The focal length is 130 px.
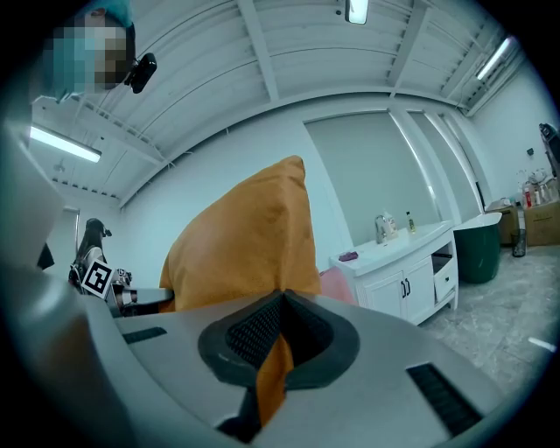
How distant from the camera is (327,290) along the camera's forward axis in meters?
0.523

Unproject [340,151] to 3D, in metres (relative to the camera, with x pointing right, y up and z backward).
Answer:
(0.705, 0.867, -1.391)

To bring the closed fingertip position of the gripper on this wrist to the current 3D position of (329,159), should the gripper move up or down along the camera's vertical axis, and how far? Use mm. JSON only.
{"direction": "up", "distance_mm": 800}

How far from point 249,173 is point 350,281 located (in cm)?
140.8

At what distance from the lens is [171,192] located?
64.28 inches

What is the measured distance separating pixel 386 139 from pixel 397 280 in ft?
5.905

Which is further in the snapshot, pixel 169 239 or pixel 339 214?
pixel 169 239

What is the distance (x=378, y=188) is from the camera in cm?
127.1

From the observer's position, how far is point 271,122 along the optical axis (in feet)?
4.849

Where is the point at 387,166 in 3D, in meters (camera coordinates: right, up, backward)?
(1.287, 0.703, -1.288)

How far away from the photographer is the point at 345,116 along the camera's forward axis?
4.803 ft

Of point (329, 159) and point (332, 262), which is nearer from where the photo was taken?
point (332, 262)

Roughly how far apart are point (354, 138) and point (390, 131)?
26.51 inches

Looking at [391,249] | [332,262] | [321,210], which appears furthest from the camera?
[321,210]

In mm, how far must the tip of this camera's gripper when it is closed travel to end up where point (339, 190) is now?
1435

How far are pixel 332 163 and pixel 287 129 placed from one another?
0.700 meters

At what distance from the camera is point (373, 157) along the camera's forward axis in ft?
4.361

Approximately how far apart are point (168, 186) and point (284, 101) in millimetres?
2089

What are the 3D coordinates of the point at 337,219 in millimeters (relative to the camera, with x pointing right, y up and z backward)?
(534, 47, -1218)

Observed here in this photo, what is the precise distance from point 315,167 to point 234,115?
4.180 feet

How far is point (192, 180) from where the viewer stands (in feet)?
5.163

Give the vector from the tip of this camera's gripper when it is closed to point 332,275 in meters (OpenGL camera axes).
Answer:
(0.240, -0.181, -0.454)

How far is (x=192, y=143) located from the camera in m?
1.474

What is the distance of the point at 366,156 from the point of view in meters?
1.342

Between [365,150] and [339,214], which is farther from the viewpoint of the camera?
[365,150]

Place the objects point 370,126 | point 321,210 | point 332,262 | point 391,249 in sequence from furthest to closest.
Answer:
point 370,126 > point 321,210 > point 332,262 > point 391,249

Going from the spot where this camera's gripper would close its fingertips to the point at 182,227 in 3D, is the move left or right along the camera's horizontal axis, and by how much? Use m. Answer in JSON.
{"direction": "left", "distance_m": 1.308}
